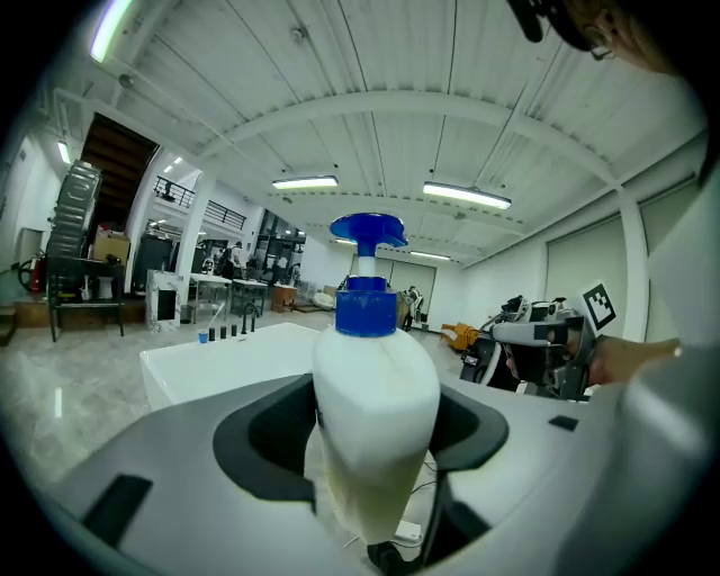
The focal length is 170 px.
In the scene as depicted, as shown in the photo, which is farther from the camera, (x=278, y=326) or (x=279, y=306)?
(x=279, y=306)

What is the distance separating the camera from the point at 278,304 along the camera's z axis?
4.45 metres

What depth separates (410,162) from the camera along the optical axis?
1.86 metres

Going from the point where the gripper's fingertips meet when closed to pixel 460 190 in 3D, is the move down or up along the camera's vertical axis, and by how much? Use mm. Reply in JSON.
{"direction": "up", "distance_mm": 1265}

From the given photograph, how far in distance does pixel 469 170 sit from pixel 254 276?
17.106ft

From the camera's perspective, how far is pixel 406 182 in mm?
2313

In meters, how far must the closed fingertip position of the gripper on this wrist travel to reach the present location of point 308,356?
1.22

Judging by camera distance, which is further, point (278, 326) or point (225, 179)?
point (225, 179)

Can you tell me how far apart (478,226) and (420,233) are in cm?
151.2

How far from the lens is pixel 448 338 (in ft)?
14.32

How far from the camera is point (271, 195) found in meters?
3.45

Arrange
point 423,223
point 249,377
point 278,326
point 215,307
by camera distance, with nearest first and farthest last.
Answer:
1. point 249,377
2. point 278,326
3. point 215,307
4. point 423,223

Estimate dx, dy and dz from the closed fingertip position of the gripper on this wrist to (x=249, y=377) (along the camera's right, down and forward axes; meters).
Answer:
(-0.596, 0.403, 0.620)

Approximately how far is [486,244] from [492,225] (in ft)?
5.08

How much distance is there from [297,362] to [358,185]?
2.82 m

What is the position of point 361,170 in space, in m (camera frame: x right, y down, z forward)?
(-0.013, -1.788, 2.239)

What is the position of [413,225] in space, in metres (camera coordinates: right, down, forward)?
(1.213, -1.535, 3.826)

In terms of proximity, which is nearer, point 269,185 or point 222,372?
point 222,372

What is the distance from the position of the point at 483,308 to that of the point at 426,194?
10.425 feet

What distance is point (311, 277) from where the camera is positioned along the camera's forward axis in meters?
6.13

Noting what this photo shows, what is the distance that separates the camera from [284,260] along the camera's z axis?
6024mm

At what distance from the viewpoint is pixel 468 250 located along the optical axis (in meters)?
4.17

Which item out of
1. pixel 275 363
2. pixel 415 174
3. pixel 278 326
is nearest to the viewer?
pixel 275 363

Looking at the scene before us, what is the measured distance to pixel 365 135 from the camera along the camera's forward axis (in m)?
1.56

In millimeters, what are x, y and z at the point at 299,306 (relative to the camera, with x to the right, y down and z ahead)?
(-2007, 541, 5241)

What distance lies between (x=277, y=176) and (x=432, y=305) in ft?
18.54

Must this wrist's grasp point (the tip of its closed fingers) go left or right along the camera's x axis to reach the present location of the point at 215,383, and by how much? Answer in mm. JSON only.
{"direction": "left", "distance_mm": 695}
